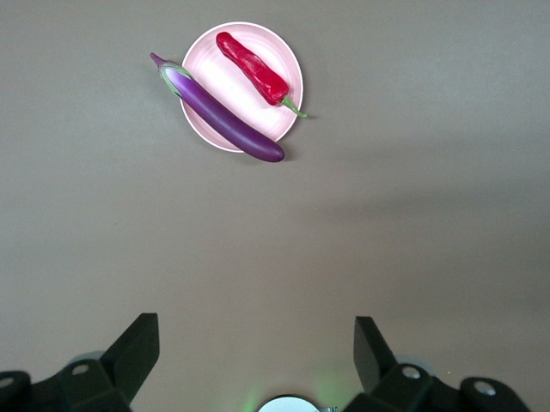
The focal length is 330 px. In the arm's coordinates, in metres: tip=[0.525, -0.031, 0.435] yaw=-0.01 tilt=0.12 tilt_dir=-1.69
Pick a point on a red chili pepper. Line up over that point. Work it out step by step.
Red chili pepper: at (266, 81)
Spot straight below the gripper: (274, 194)
Gap right in the picture ≈ -0.006 m
Gap up in the picture ≈ 0.183 m
Picture right, in the arm's axes = (cos(yaw), sin(yaw)) = (cos(-0.01), sin(-0.01)) = (1.000, -0.010)
Picture up, in the arm's axes = (-sin(yaw), cos(yaw)) = (0.010, 1.000)
Move = gap right × picture right + gap up × picture up = -0.006 × (1.000, -0.010) + 0.183 × (0.010, 1.000) = (-0.004, 0.183) m
New position = tip + move = (0.525, -0.031) + (-0.004, 0.183) = (0.521, 0.152) m
Length of the move = √((-0.004)² + 0.183²) = 0.183 m
Already lined up (within 0.02 m)? 0.183 ≥ 0.02, so no
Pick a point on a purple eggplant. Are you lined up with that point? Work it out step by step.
Purple eggplant: at (186, 87)
Spot straight below the gripper: (274, 194)
Gap right in the picture ≈ -0.126 m
Gap up in the picture ≈ 0.174 m
Picture right, in the arm's axes = (cos(yaw), sin(yaw)) = (cos(-0.01), sin(-0.01)) = (1.000, -0.010)
Picture up, in the arm's axes = (-sin(yaw), cos(yaw)) = (0.010, 1.000)
Move = gap right × picture right + gap up × picture up = -0.126 × (1.000, -0.010) + 0.174 × (0.010, 1.000) = (-0.124, 0.175) m
New position = tip + move = (0.525, -0.031) + (-0.124, 0.175) = (0.401, 0.144) m
Length of the move = √((-0.124)² + 0.175²) = 0.214 m
Lined up (within 0.02 m)? 0.214 ≥ 0.02, so no
